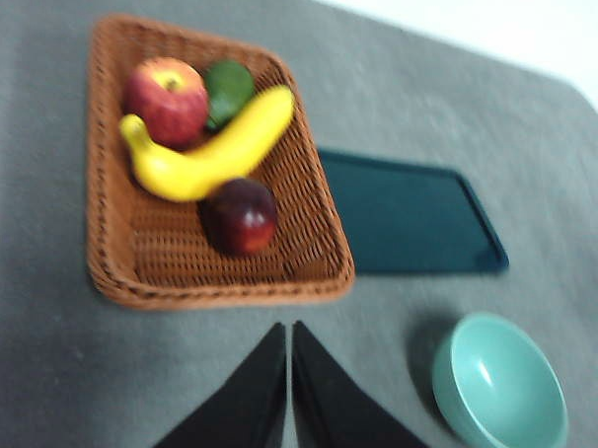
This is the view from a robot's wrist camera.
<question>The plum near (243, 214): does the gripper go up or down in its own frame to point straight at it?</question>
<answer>In the gripper frame, the vertical direction toward the plum near (243, 214) is down.</answer>
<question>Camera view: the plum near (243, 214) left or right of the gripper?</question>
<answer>Should be left.</answer>
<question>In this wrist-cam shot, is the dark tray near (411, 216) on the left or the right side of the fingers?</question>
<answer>Right, judging by the image.</answer>
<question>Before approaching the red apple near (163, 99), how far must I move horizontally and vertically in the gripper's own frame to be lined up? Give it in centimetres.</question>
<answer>The gripper should go 10.1 centimetres left and 4.2 centimetres up.</answer>
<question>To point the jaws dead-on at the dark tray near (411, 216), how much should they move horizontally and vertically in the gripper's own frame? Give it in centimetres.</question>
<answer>Go 14.1 centimetres right and 10.1 centimetres down.</answer>
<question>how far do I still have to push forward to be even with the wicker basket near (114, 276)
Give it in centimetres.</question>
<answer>14.0 centimetres more.</answer>
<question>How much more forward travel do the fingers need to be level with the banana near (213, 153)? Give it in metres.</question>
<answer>That'd be 0.272 metres.</answer>
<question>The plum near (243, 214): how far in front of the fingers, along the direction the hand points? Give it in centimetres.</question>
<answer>Around 21.7 centimetres forward.</answer>
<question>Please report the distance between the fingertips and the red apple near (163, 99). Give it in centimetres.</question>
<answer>approx 28.7 centimetres</answer>
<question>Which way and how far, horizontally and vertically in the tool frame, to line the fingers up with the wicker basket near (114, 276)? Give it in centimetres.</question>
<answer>It's 10.7 centimetres left and 5.2 centimetres down.</answer>
